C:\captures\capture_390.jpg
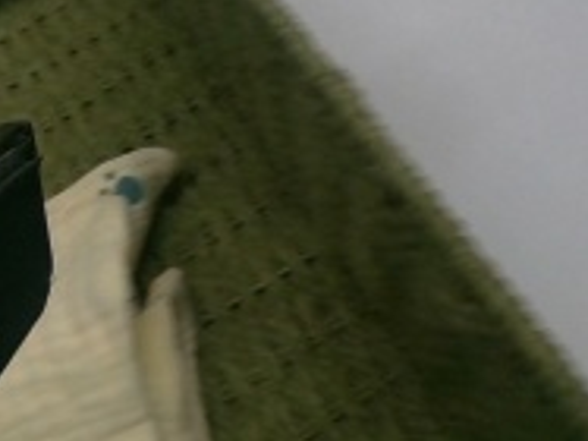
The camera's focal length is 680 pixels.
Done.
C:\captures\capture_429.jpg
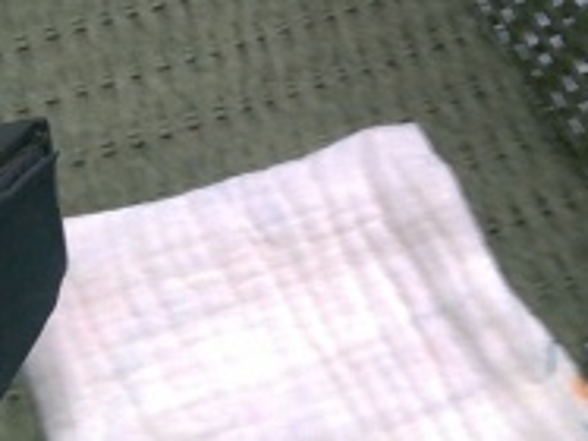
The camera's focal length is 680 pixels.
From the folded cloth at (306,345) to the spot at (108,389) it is 5.5 centimeters.
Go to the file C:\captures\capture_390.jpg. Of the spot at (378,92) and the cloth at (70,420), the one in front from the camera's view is the cloth at (70,420).
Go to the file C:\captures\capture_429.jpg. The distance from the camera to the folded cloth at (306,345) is 19.9 centimeters.
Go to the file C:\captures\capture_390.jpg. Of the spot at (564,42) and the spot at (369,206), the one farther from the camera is the spot at (564,42).
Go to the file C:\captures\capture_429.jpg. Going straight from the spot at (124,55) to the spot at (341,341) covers 13.8 centimeters.
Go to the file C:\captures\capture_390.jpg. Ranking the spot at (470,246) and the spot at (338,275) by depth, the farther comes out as the spot at (338,275).
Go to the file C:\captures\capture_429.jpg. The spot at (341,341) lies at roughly 20.0 centimeters from the camera.
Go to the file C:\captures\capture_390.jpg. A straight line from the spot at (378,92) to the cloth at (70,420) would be 16.1 centimeters long.
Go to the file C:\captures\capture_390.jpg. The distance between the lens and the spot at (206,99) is 27.0 centimeters.
